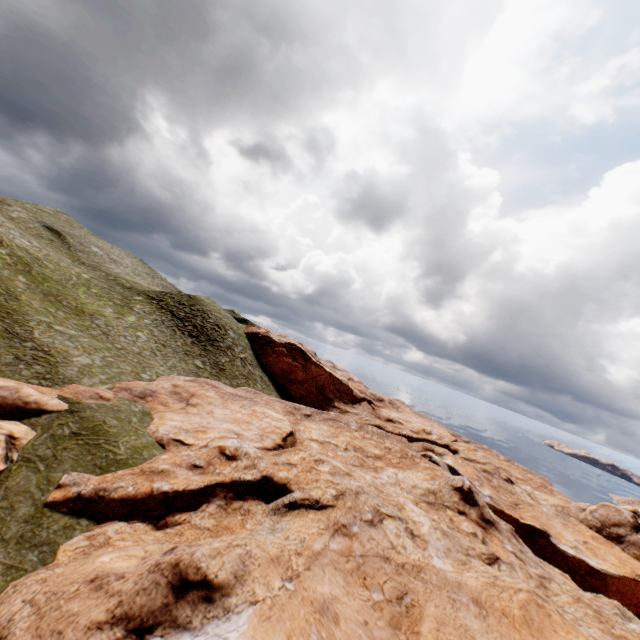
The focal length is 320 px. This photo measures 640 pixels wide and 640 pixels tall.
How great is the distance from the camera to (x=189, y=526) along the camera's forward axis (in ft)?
57.3

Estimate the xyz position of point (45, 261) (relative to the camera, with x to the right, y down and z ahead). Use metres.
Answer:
(-34.88, -7.43, 40.66)

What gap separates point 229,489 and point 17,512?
10.1 meters

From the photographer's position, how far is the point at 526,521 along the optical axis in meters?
36.2

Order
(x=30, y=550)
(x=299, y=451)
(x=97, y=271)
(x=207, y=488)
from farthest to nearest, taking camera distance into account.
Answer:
(x=97, y=271)
(x=299, y=451)
(x=207, y=488)
(x=30, y=550)

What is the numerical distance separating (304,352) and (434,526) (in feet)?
120

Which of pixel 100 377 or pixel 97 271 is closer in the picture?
pixel 100 377

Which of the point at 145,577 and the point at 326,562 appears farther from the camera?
the point at 326,562

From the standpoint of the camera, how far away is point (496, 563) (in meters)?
23.3

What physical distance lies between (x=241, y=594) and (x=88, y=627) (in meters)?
4.99

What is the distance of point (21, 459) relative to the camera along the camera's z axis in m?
17.4

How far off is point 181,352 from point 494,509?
138 feet

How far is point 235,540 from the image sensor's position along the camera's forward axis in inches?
570

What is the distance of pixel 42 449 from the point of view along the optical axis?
18.4 meters

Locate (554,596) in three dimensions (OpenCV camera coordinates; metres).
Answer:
(17.64, 20.81, 24.08)

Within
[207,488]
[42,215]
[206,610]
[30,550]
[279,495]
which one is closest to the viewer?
[206,610]

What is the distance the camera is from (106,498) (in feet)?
56.9

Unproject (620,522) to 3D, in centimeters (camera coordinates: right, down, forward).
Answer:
(4634, 3123, 4934)

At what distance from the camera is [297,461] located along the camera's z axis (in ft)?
79.0

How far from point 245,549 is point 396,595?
8977 mm

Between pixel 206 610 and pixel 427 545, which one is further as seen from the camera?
pixel 427 545

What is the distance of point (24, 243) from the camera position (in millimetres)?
41000

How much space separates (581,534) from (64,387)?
58.1m
